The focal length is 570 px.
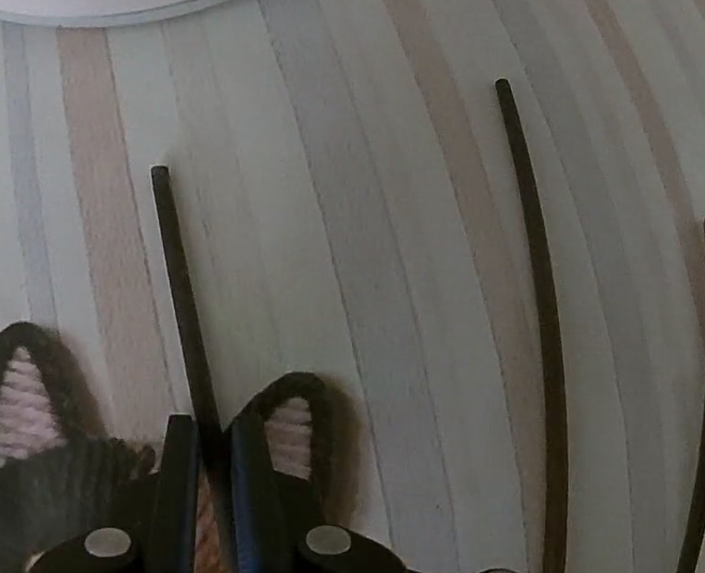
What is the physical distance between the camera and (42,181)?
0.427ft

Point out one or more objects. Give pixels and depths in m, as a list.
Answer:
- knitted cat-face mat (57,469): 0.121 m
- thin dark chopstick (182,285): 0.136 m

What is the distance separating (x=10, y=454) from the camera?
0.386 ft

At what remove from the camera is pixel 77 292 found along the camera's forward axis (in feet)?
0.42

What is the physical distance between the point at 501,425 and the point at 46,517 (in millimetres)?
125

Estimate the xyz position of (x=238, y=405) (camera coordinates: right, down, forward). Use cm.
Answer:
(-2.8, 3.0, 13.6)

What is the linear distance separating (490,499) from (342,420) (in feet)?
0.17

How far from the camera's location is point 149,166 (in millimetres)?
139

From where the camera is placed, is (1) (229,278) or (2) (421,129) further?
(2) (421,129)

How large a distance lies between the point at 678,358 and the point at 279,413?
0.14m

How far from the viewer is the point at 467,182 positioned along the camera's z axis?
162 millimetres

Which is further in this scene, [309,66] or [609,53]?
[609,53]

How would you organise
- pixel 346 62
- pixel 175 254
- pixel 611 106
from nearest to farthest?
pixel 175 254 < pixel 346 62 < pixel 611 106

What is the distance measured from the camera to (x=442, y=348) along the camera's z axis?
0.500ft

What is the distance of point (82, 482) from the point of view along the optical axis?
0.12 meters

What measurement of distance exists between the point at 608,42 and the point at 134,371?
0.20 m

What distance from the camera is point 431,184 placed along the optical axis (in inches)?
6.26

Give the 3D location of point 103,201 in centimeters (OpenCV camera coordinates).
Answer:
(-6.4, -2.2, 13.4)
